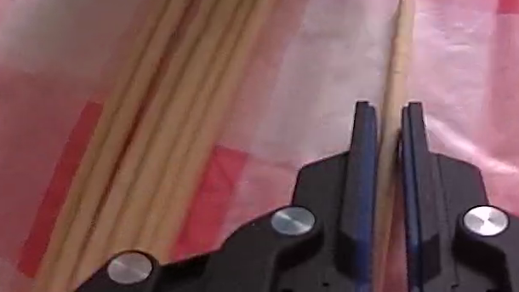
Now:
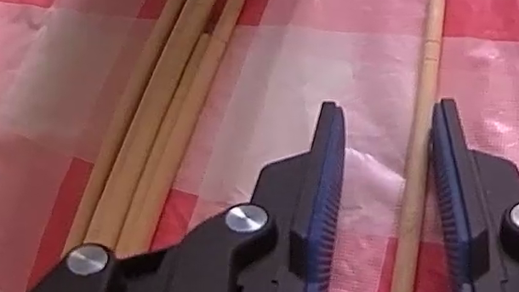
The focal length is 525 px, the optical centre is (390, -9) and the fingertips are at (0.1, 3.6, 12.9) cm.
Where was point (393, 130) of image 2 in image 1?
[465, 100]
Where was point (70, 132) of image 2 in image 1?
[83, 71]
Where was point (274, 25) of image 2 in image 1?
out of view
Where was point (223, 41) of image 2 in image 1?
out of view
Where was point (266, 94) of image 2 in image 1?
[330, 53]
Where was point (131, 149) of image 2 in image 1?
[169, 98]
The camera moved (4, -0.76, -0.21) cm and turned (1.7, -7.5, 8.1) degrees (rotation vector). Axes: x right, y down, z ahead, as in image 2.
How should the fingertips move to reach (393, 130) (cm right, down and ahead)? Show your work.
In image 1: (465, 100)
Lens distortion: small
With the camera's turn undone = (465, 100) rotated by (-1.7, 7.5, -8.1) degrees = (554, 103)
Shift in x = 554 - 393 = 161 px
Pixels from centre = 554 - 390 = 164 px
Depth = (focal length * move right - pixels from centre * move ahead) / shift = (525 * 4 - 164 * (-0.21)) / 161 = (2100 - (-34.44)) / 161 = 2134.44 / 161 = 13.3 cm
Right of the camera = (x - centre x) * depth / focal length = (393 - 390) * 13.3 / 525 = 0.1 cm
Down from the camera = (y - centre y) * depth / focal length = (130 - (-9)) * 13.3 / 525 = 3.5 cm
From the fingertips = (right, down, depth) - fingertips = (0.1, 3.5, 13.3) - (0.1, 3.6, 12.9) = (0.0, -0.1, 0.4) cm
Between the fingers? yes
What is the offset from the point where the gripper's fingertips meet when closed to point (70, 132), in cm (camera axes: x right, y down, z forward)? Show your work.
In image 1: (83, 71)
Lens distortion: too large to triangulate
Depth by eye: about 15.2 cm
Right of the camera: about -11.1 cm
Down from the camera: about 4.9 cm
From the fingertips = (right, down, depth) - fingertips = (-11.1, 4.9, 15.2) - (0.1, 3.6, 12.9) = (-11.2, 1.3, 2.3) cm
Between the fingers? no
